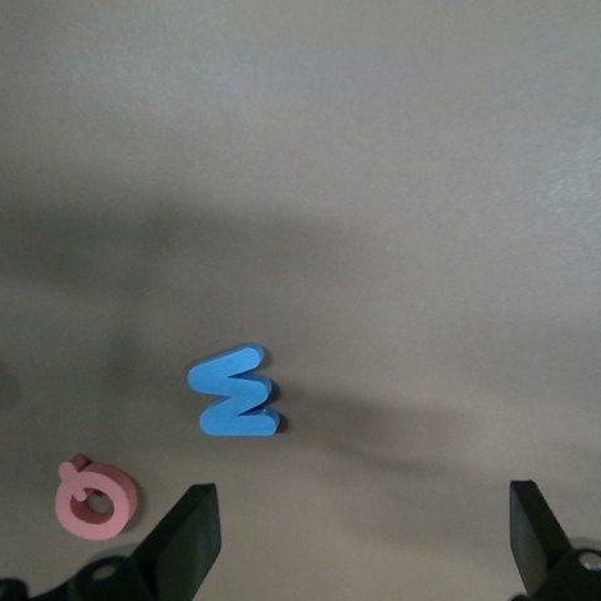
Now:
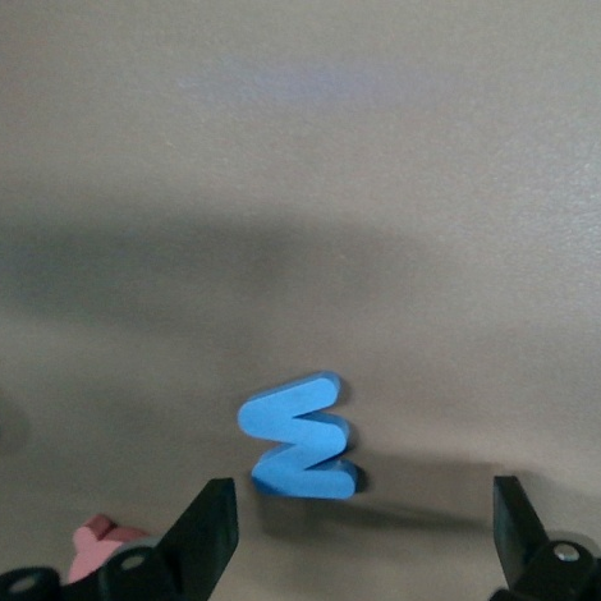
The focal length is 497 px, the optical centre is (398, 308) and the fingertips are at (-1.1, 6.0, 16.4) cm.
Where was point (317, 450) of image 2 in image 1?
[247, 401]
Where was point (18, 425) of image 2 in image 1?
[12, 386]
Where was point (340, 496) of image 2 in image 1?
[264, 434]
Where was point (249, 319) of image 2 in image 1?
[187, 298]
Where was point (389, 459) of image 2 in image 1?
[303, 407]
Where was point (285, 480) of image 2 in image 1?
[224, 423]
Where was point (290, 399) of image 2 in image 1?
[226, 364]
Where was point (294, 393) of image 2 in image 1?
[228, 359]
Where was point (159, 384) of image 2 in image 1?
[124, 354]
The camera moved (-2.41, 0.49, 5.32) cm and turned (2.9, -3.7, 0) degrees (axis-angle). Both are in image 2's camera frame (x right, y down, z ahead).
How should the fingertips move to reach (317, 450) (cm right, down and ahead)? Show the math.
Match in image 1: (247, 401)
Lens distortion: small
Corrected for the turn = (247, 401) rotated by (-2.9, 3.7, 0) degrees = (280, 425)
Shift in x = 280 - 317 = -37 px
Pixels from centre = 280 - 398 = -118 px
Depth = (focal length * move right - pixels from centre * move ahead) / shift = (497 * (-2.41) - (-118) * 5.32) / (-37) = (-1197.77 - (-627.76)) / (-37) = -570.01 / (-37) = 15.4 cm
Right of the camera = (x - centre x) * depth / focal length = (317 - 398) * 15.4 / 497 = -2.5 cm
Down from the camera = (y - centre y) * depth / focal length = (450 - 308) * 15.4 / 497 = 4.4 cm
Offset = (right, down, depth) - fingertips = (-2.5, 4.4, 15.4) - (-1.1, 6.0, 16.4) = (-1.4, -1.6, -1.0) cm
Between the fingers? maybe
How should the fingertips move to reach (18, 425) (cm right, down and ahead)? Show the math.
Match in image 1: (12, 386)
Lens distortion: small
Corrected for the turn = (12, 386) rotated by (-2.9, 3.7, 0) degrees = (58, 408)
Shift in x = 58 - 18 = 40 px
Pixels from centre = 58 - 398 = -340 px
Depth = (focal length * move right - pixels from centre * move ahead) / shift = (497 * (-2.41) - (-340) * 5.32) / 40 = (-1197.77 - (-1808.8)) / 40 = 611.03 / 40 = 15.3 cm
Right of the camera: about -11.9 cm
Down from the camera: about 3.6 cm
Offset = (right, down, depth) - fingertips = (-11.9, 3.6, 15.3) - (-1.1, 6.0, 16.4) = (-10.8, -2.4, -1.1) cm
Between the fingers? no
